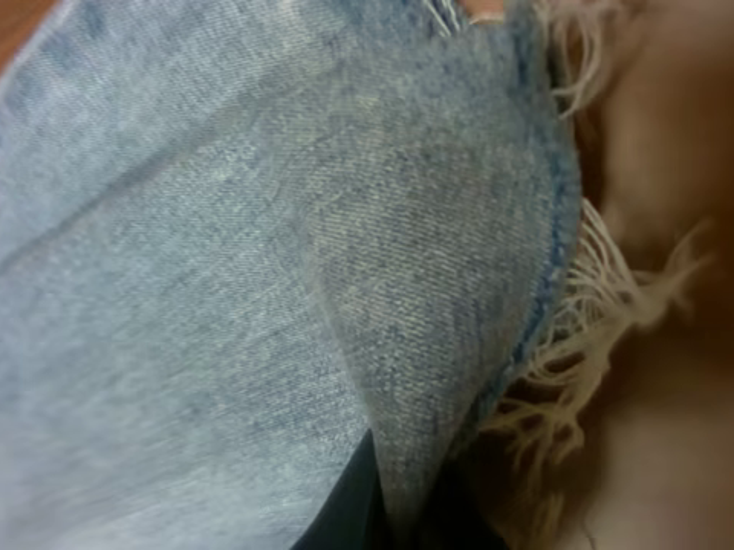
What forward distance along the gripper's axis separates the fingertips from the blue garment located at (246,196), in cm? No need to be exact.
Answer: 5
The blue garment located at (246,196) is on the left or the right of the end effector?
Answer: left
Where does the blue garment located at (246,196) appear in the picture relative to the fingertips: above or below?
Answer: above
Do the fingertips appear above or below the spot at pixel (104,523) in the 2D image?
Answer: above
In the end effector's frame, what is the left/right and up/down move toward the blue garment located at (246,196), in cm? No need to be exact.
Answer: left by 4 / up by 4
